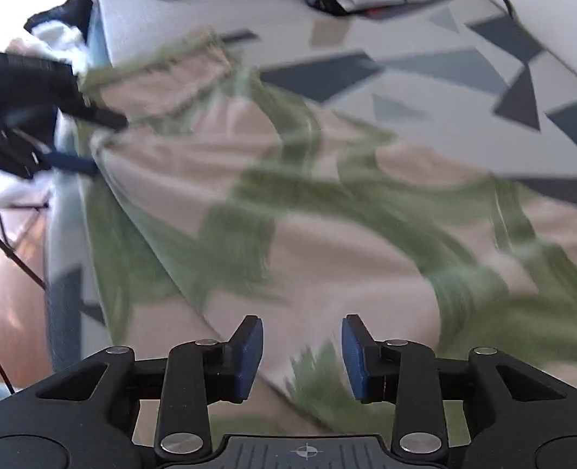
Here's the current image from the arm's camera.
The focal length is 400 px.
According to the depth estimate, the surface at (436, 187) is 11.2in from the camera.
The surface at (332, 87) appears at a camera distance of 14.9in.
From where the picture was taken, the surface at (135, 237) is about 11.4in away.
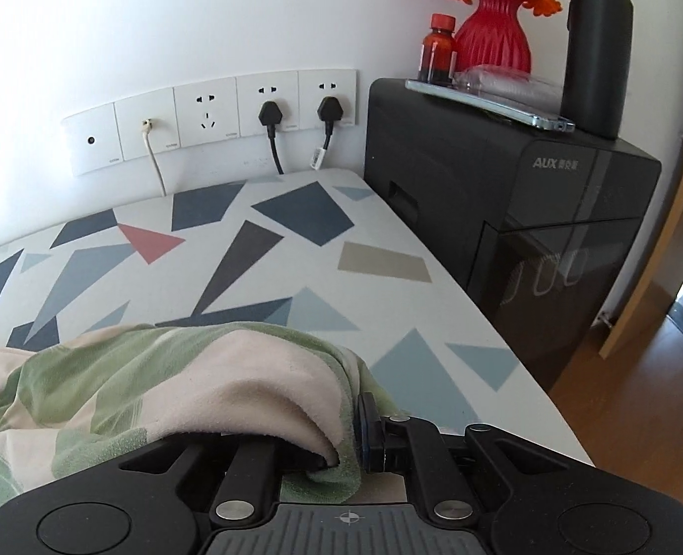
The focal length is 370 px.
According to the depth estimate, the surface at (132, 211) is 17.7in from the camera.
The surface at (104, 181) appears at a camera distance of 17.6in.
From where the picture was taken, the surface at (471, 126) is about 11.8in away.
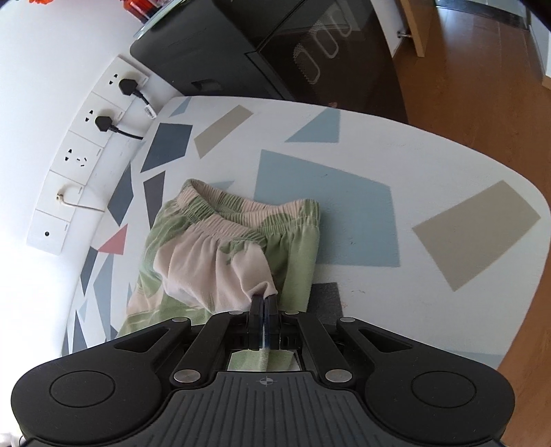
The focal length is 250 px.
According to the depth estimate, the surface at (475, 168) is 5.0in from the camera.
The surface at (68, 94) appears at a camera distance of 12.6in.
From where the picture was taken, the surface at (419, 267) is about 5.4in away.
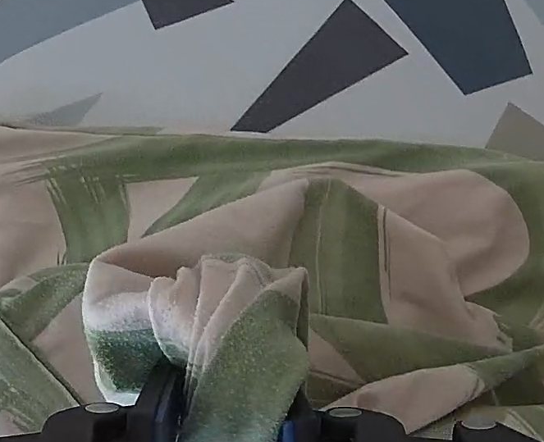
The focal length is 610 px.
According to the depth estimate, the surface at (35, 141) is 11.2in from the camera.
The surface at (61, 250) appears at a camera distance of 10.0in.
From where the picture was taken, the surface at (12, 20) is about 14.3in away.
